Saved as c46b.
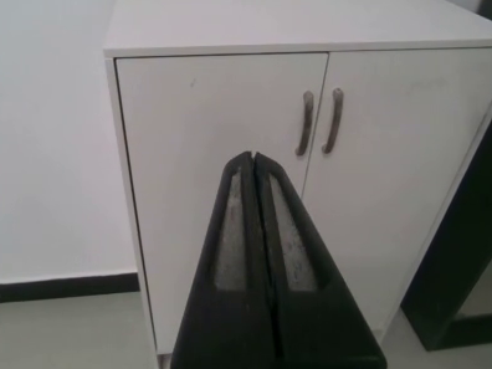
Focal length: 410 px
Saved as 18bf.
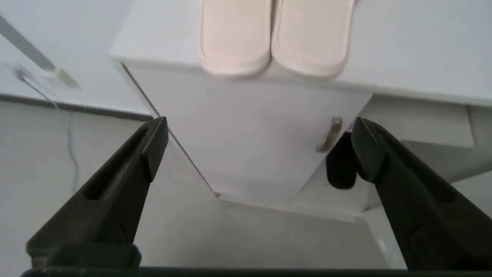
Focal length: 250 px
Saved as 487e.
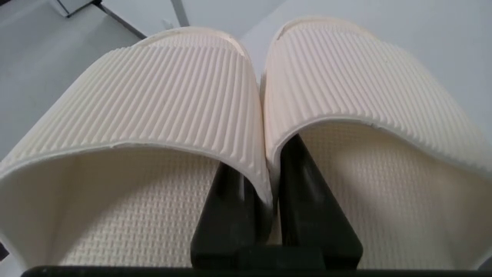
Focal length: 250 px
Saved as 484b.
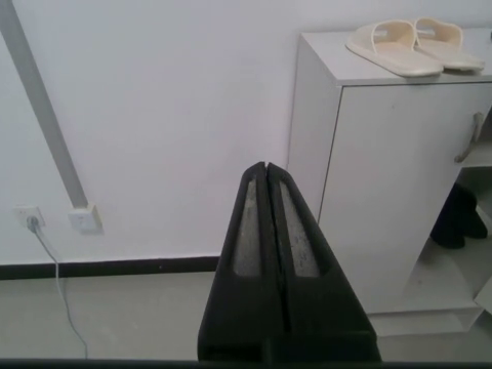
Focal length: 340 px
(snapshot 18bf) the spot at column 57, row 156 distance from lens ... 106.9 centimetres
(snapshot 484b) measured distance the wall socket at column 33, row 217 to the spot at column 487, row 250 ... 121.4 centimetres
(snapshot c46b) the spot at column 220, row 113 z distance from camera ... 48.9 centimetres
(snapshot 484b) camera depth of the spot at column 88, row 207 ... 90.7 centimetres
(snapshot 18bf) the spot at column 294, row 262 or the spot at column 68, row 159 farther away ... the spot at column 68, row 159
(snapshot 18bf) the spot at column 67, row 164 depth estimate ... 106.0 centimetres
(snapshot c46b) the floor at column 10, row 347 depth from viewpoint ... 92.2 centimetres
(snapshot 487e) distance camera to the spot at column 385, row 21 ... 35.5 centimetres
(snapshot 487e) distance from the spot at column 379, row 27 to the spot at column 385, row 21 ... 1.0 centimetres
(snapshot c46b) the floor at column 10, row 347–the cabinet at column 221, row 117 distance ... 82.2 centimetres
